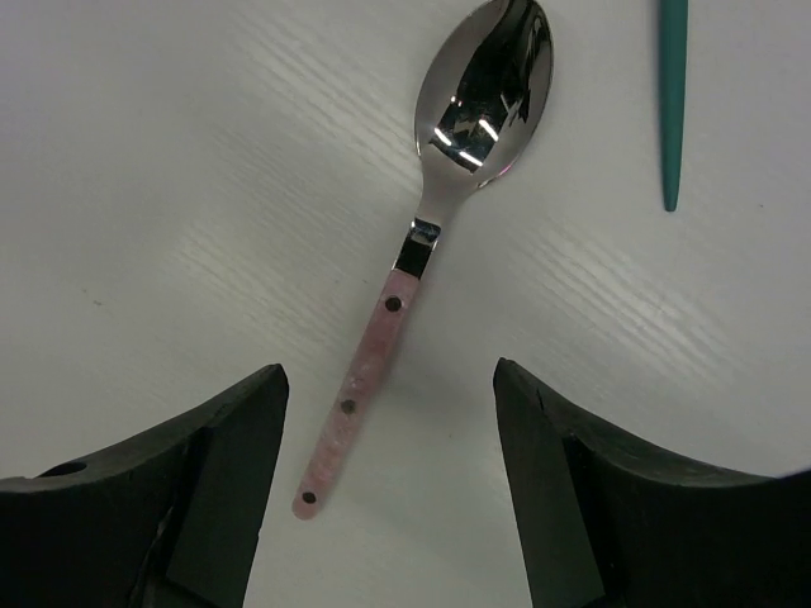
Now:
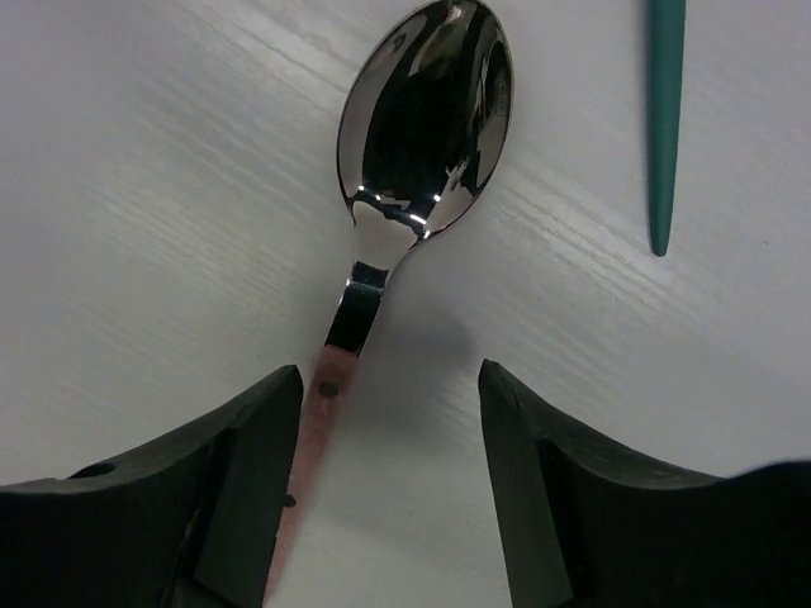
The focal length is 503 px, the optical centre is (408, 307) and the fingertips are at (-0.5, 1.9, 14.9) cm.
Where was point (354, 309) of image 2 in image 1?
[416, 243]
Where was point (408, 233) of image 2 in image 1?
[468, 179]
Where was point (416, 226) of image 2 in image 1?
[475, 168]
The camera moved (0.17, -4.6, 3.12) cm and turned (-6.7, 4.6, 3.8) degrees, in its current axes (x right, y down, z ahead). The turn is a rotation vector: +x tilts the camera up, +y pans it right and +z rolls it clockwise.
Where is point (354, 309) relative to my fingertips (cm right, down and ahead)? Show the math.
Same point in image 1: (416, 243)
Lens distortion: small
With the camera's turn undone = (416, 243) rotated by (6.7, -4.6, -3.8) degrees = (369, 183)
Parallax in y = 183 - 309 = -126 px
Pixels from centre = 183 - 307 = -124 px
Depth = (focal length * move down - pixels from centre * move ahead) / parallax = (503 * (-4.6) - (-124) * 3.12) / (-126) = (-2313.8 - (-386.88)) / (-126) = -1926.92 / (-126) = 15.3 cm
Right of the camera = (x - centre x) * depth / focal length = (354 - 408) * 15.3 / 503 = -1.6 cm
Down from the camera = (y - centre y) * depth / focal length = (309 - 307) * 15.3 / 503 = 0.1 cm
Offset = (right, down, depth) - fingertips = (-1.6, 0.1, 15.3) - (-0.5, 1.9, 14.9) = (-1.1, -1.8, 0.4) cm
Is that point where the fingertips would close? no
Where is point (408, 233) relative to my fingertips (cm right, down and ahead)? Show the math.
Same point in image 1: (468, 179)
Lens distortion: small
With the camera's turn undone = (468, 179) rotated by (6.7, -4.6, -3.8) degrees = (418, 113)
Parallax in y = 113 - 233 = -120 px
Pixels from centre = 113 - 307 = -194 px
Depth = (focal length * move down - pixels from centre * move ahead) / parallax = (503 * (-4.6) - (-194) * 3.12) / (-120) = (-2313.8 - (-605.28)) / (-120) = -1708.52 / (-120) = 14.2 cm
Right of the camera = (x - centre x) * depth / focal length = (408 - 408) * 14.2 / 503 = 0.0 cm
Down from the camera = (y - centre y) * depth / focal length = (233 - 307) * 14.2 / 503 = -2.1 cm
Offset = (right, down, depth) - fingertips = (0.0, -2.1, 14.2) - (-0.5, 1.9, 14.9) = (0.5, -4.0, -0.7) cm
Is that point where the fingertips would close? no
